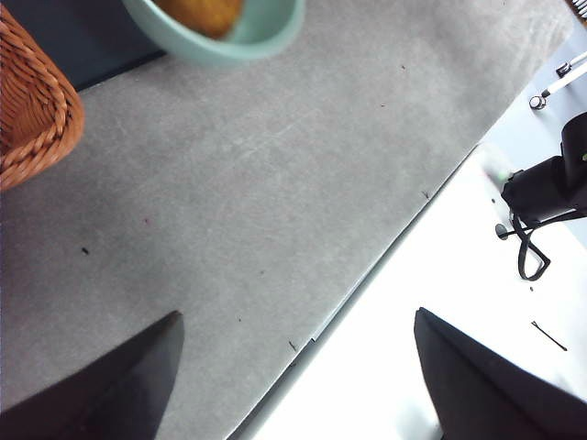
Work out how the tool tip must move in its own frame to touch the bowl @ (268, 25). Answer in a sentence.
The displacement from the fingertips to the bowl @ (268, 25) in the end-effector frame is 1 in to the left, 4 in up and 12 in forward.

Tell me how far the end effector's fingertips are from the wicker basket @ (41, 110). Answer in a sentence.
Measured at the fingertips, my distance to the wicker basket @ (41, 110) is 8 in.

